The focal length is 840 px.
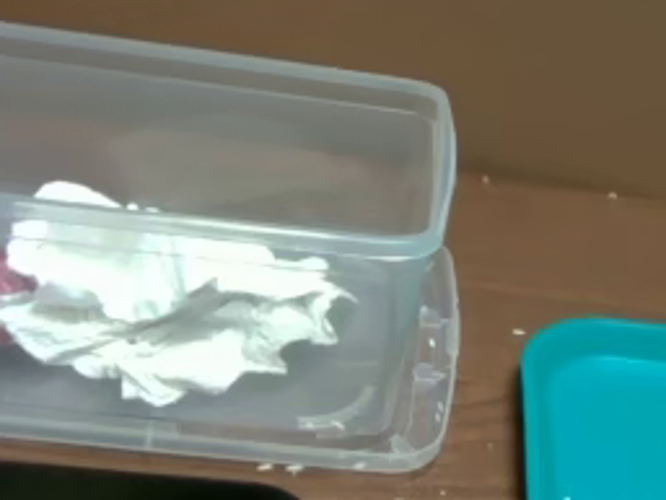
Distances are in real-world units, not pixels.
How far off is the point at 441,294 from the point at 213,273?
17.0cm

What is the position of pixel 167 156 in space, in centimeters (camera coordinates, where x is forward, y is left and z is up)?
(49.8, 8.8, 5.1)

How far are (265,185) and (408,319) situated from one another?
7.99 inches

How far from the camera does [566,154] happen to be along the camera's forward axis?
0.60m

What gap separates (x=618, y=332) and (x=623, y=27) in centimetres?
24.5

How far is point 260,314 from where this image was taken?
1.073 feet

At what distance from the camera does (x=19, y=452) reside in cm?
34.1

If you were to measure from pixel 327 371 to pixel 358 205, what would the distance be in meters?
0.17

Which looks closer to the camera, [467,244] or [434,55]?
[467,244]

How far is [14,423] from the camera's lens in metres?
0.36

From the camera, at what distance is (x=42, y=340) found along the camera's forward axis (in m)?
0.37

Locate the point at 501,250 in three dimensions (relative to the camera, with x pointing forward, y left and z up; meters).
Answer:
(0.516, -0.105, 0.000)

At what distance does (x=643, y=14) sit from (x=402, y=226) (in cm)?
22.7

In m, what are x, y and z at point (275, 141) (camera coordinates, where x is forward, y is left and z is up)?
(0.482, 0.028, 0.059)

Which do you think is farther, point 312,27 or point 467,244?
point 312,27

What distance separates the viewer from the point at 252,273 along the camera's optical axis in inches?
12.15

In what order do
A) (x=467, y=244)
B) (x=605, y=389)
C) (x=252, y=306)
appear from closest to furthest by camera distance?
(x=252, y=306) < (x=605, y=389) < (x=467, y=244)

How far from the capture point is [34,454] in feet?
1.12

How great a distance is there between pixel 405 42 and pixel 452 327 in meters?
0.25

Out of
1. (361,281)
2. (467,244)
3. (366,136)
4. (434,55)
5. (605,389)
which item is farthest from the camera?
(434,55)

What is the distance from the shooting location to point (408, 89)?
446mm

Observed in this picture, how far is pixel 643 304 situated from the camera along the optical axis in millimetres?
466

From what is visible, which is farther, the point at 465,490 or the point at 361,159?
the point at 361,159
